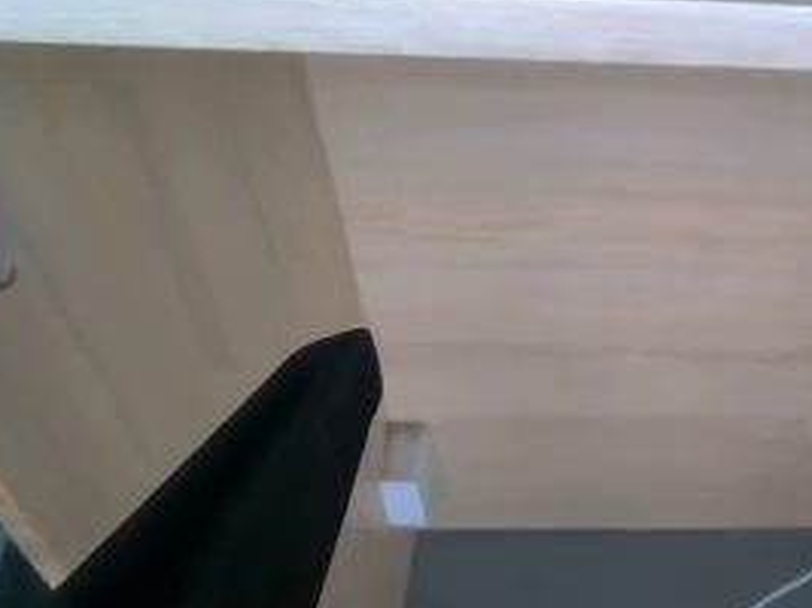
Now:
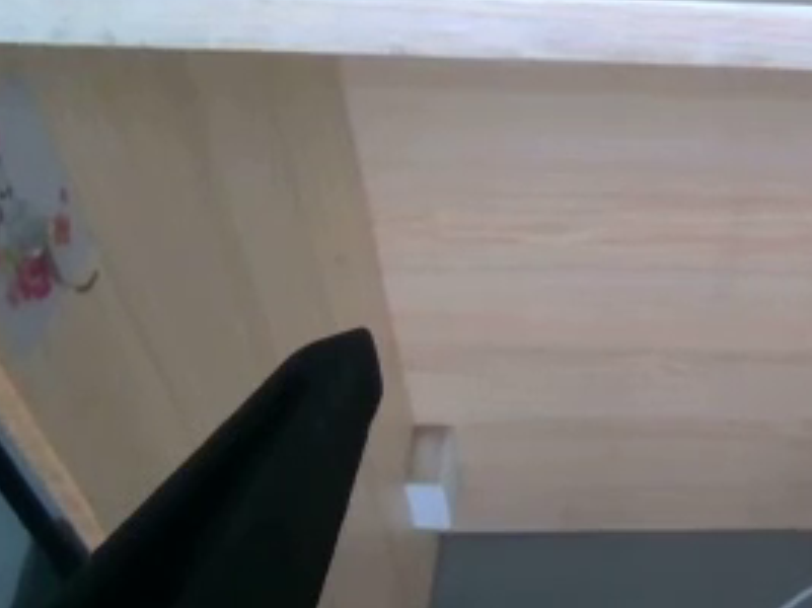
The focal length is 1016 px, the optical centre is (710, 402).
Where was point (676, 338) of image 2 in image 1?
[649, 336]
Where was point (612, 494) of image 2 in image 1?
[589, 491]
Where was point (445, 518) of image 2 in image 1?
[420, 515]
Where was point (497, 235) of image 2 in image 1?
[466, 232]
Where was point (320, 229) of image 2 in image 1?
[281, 225]
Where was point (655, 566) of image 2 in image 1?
[632, 564]
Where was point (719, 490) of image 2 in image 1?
[696, 489]
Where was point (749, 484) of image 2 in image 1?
[726, 483]
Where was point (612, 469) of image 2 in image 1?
[589, 467]
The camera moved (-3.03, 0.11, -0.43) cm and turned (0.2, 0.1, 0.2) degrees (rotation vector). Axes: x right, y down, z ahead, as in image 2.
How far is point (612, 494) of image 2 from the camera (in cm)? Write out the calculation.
In image 1: (589, 491)
Lens distortion: small
With the camera's turn undone = (589, 491) rotated by (-0.2, -0.1, -0.2) degrees = (587, 495)
Parallax in x = 587 - 612 = -25 px
Pixels from centre = 587 - 710 = -123 px
Depth = (focal length × move right - pixels from centre × move ahead) / parallax = (1016 × (-3.03) - (-123) × (-0.43)) / (-25) = (-3078.48 - 52.89) / (-25) = -3131.37 / (-25) = 125.3 cm
